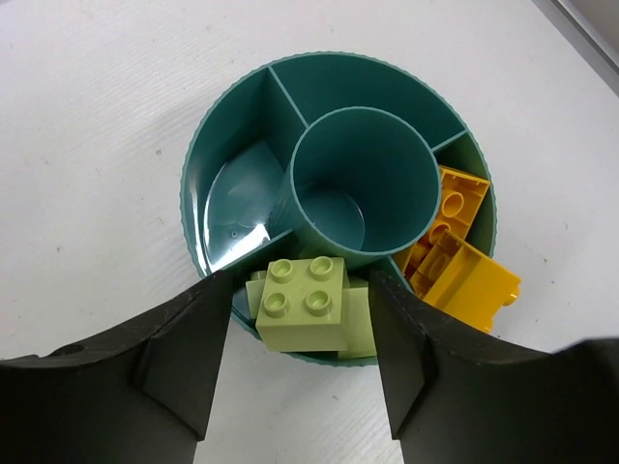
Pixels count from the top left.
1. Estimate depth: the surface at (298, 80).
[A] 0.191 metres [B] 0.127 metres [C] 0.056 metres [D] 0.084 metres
A
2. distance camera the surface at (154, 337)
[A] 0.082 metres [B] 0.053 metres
A
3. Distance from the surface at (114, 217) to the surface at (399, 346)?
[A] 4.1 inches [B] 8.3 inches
B
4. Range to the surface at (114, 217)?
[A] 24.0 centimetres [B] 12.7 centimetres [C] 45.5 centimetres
A
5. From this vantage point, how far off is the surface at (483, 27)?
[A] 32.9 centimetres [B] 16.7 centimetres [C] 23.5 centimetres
A
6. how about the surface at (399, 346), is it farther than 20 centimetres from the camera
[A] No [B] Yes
A
